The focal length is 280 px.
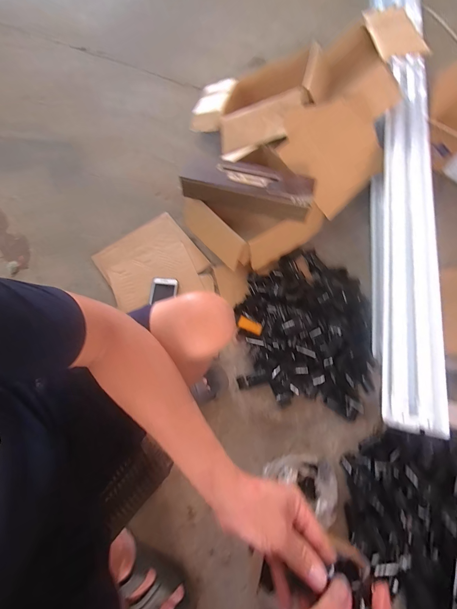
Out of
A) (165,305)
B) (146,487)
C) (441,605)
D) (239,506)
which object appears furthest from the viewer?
(441,605)

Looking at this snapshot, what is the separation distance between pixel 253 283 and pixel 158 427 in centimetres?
56.9

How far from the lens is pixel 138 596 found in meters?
0.640

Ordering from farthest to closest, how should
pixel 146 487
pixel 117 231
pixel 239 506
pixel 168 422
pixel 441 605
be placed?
pixel 117 231, pixel 441 605, pixel 146 487, pixel 168 422, pixel 239 506

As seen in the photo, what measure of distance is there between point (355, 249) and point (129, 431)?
30.79 inches

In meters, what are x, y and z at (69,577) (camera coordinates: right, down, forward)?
(-0.226, 0.380, 0.436)

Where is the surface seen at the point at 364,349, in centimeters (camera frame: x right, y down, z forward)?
(37.2, 11.7, 81.2)

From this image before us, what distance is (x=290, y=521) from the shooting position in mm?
360

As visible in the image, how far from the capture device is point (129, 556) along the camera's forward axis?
2.081 ft

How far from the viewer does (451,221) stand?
3.618ft

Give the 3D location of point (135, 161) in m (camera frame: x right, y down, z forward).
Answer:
(-0.394, -0.605, 1.121)

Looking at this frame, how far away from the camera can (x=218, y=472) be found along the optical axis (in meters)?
0.358

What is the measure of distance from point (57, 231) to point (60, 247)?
2.23 inches

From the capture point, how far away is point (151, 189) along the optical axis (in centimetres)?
104.1

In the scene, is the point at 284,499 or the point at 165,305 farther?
the point at 165,305

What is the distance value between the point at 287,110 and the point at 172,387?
0.904 m

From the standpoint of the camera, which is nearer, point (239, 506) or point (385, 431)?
point (239, 506)

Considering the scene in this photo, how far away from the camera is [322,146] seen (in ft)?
2.819

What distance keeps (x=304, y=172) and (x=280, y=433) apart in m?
0.752

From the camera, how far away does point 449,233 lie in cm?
109.9

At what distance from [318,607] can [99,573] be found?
0.320 m

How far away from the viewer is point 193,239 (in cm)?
95.4

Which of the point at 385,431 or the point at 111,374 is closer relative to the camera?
the point at 111,374
